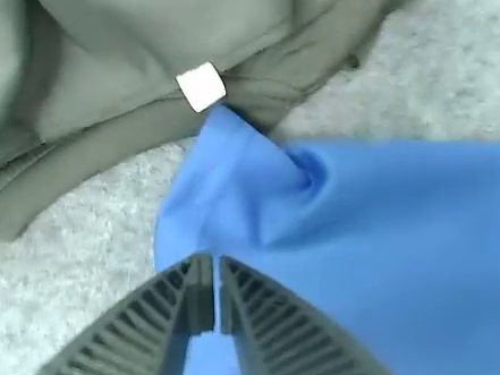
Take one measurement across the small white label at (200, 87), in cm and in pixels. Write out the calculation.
Real size ≈ 1.3 cm
Edge pixels: (184, 96), (220, 78)
Apparent size = √((220 − 184)² + (96 − 78)²) = 40 px
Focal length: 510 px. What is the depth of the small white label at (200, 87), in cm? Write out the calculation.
Distance from the camera = focal length × real size / apparent size = 510 × 1.3 / 40 = 16.6 cm
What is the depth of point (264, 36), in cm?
16.2
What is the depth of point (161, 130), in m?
0.189
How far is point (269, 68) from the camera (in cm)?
18.8
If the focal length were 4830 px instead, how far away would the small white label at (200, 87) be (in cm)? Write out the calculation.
Distance from the camera = focal length × real size / apparent size = 4830 × 1.3 / 40 = 157.0 cm
